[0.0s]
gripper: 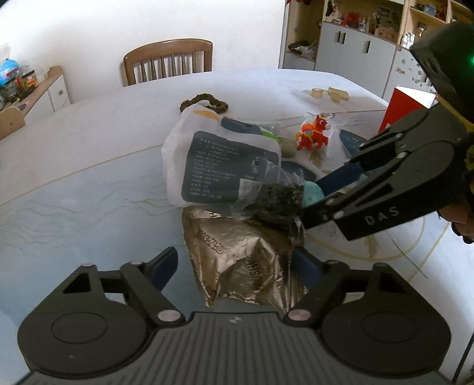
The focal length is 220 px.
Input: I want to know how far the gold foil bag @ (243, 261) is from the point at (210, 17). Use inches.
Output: 50.0 inches
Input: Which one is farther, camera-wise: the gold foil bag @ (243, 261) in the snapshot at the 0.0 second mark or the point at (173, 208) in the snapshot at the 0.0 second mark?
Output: the point at (173, 208) in the snapshot at the 0.0 second mark
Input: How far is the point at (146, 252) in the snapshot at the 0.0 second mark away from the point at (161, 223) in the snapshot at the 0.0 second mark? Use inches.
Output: 1.3 inches
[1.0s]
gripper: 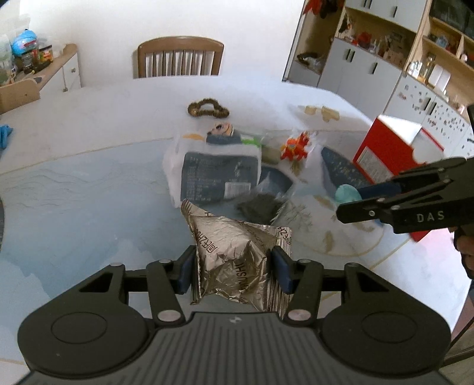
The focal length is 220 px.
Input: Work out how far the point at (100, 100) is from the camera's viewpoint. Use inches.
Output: 15.7 inches
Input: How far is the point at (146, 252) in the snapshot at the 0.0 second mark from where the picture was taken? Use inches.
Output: 7.0 inches
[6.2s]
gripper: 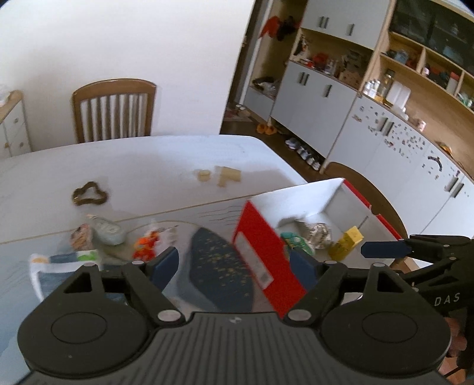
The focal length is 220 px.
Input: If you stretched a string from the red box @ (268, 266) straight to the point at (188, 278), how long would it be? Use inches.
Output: 5.0 inches
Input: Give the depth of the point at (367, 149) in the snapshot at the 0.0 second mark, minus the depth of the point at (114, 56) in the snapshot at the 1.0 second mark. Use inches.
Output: -27.2 inches
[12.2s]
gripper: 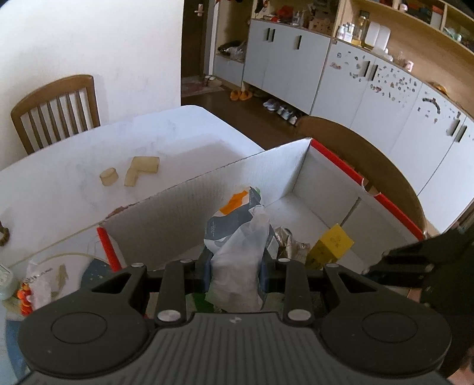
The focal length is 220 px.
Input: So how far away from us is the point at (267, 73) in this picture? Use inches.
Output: 82.1 inches
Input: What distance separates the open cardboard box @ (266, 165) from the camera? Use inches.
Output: 10.6 inches
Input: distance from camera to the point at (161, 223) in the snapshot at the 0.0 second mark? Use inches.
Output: 7.8 inches
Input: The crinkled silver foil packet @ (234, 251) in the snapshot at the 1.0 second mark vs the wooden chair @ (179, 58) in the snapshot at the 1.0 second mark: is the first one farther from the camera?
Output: nope
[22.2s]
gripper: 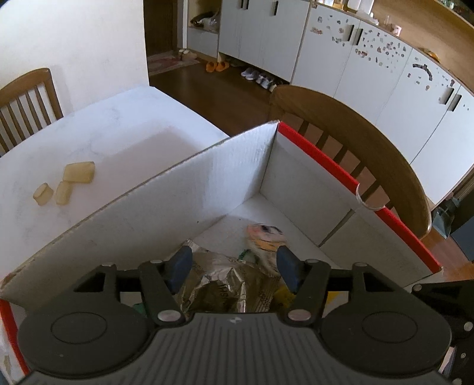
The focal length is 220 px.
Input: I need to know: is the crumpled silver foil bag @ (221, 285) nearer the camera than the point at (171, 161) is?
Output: yep
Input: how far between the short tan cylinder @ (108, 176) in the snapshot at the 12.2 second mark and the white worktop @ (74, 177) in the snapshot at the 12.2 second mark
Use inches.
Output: 3.5 inches
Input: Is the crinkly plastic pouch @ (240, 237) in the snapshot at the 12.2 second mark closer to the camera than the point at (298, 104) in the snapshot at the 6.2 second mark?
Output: yep
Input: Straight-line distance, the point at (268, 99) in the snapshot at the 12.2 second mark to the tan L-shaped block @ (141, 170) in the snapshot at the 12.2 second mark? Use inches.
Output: 94.4 inches
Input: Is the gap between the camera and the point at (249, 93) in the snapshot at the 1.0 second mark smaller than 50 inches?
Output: yep
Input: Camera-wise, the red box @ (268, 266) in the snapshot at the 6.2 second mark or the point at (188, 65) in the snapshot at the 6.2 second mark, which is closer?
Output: the red box @ (268, 266) in the snapshot at the 6.2 second mark
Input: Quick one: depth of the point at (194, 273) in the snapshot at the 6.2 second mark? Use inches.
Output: 13.4 inches
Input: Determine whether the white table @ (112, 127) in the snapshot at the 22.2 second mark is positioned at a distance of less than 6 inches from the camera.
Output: nope
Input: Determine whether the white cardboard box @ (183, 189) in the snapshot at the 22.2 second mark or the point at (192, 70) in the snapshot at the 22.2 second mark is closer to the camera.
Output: the white cardboard box @ (183, 189) in the snapshot at the 22.2 second mark
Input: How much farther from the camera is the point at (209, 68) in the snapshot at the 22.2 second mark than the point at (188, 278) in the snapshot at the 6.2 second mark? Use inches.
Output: 71.4 inches
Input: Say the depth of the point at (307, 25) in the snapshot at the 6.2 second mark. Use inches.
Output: 72.9 inches
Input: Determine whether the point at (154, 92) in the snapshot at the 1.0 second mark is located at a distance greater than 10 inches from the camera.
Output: yep
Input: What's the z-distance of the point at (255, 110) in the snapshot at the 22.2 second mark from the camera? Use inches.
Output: 70.4 inches
